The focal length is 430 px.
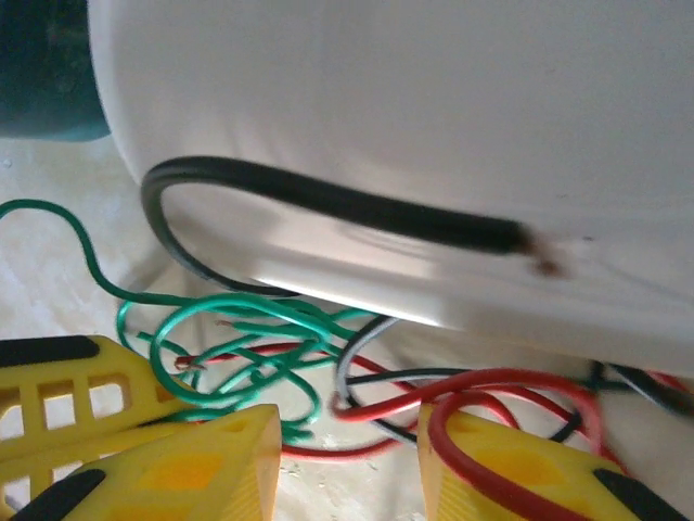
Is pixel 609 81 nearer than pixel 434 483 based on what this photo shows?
No

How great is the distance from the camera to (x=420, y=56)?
0.396ft

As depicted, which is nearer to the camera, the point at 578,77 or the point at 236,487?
the point at 236,487

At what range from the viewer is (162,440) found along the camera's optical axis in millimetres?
74

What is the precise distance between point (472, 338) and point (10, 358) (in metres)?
0.118

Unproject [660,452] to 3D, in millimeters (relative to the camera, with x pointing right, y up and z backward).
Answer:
(84, -50, -113)

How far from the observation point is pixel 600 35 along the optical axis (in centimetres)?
10.5

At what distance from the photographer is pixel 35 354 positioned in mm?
99

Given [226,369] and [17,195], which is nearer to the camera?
[226,369]

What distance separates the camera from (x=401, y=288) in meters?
0.069

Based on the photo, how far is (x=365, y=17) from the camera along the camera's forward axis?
12.4 centimetres

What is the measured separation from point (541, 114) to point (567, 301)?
5.0 cm

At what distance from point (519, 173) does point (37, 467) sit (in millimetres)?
134

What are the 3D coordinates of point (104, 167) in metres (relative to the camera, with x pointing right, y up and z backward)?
(-0.101, 0.040, -0.176)

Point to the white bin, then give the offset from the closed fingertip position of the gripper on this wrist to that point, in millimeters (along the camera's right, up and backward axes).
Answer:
(434, 109), offset (24, 80, -28)

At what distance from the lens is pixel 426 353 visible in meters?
0.134

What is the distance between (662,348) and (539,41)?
8.6 centimetres

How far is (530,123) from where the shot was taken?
0.370 ft
